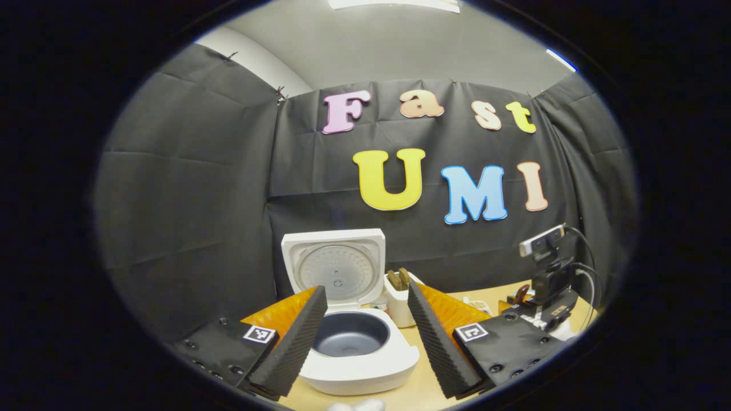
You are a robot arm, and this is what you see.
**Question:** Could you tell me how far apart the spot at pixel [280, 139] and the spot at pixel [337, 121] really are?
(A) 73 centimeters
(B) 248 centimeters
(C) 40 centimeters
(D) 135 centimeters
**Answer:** C

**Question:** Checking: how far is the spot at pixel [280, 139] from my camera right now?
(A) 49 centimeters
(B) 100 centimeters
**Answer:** B

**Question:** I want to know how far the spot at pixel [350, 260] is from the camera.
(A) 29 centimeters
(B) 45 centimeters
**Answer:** B

